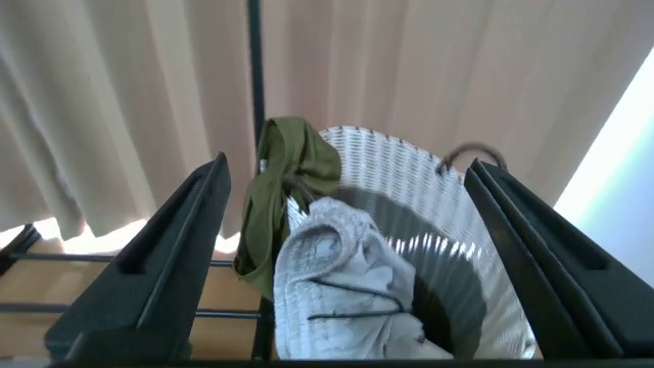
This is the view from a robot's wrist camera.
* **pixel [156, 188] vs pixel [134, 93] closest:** pixel [134, 93]
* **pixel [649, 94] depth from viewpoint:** 69.1 centimeters
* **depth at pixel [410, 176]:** 66.3 centimeters
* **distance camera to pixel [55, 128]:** 75.9 centimeters
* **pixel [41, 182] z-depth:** 83.6 centimeters
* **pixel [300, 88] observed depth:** 78.2 centimeters
